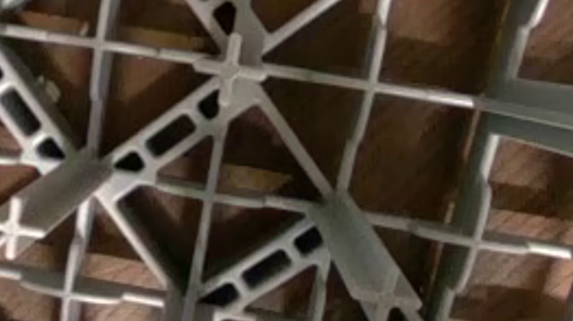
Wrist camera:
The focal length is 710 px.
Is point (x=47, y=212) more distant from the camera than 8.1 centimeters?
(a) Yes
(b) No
(a) Yes

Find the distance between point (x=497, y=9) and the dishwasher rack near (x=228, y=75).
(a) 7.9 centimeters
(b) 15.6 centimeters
(a) 7.9 centimeters

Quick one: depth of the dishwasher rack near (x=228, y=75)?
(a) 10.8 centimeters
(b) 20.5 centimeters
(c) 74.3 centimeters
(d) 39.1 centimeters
(b) 20.5 centimeters

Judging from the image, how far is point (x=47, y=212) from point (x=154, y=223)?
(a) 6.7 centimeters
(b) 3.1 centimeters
(a) 6.7 centimeters

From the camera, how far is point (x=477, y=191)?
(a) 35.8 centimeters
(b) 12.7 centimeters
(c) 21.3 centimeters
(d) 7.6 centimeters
(c) 21.3 centimeters

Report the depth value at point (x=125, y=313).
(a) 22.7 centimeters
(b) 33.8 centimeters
(a) 22.7 centimeters

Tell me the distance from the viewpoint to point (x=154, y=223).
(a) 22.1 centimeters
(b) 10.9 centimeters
(a) 22.1 centimeters

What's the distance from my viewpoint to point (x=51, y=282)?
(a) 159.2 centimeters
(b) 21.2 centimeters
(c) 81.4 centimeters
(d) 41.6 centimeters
(b) 21.2 centimeters

